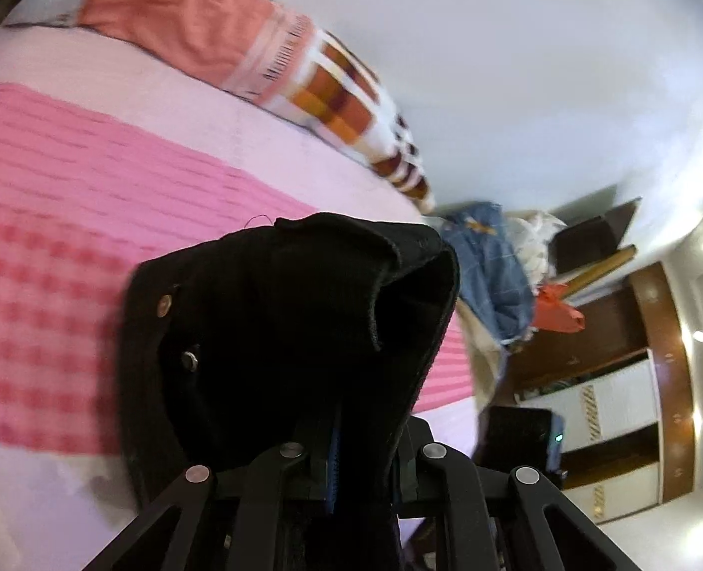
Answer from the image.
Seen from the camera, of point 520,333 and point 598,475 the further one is point 598,475.
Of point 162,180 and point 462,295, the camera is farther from point 462,295.
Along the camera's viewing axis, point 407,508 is 6.2cm out.
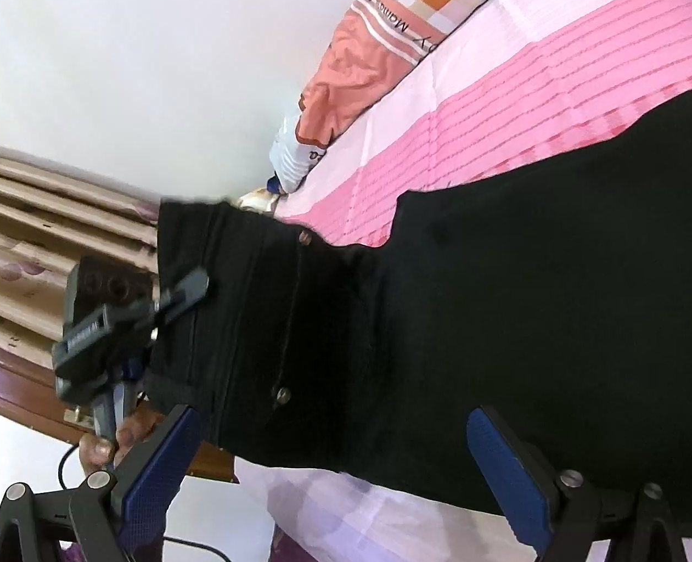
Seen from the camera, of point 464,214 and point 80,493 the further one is point 464,214.
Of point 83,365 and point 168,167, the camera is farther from point 168,167.
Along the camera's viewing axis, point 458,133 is 28.9cm out.
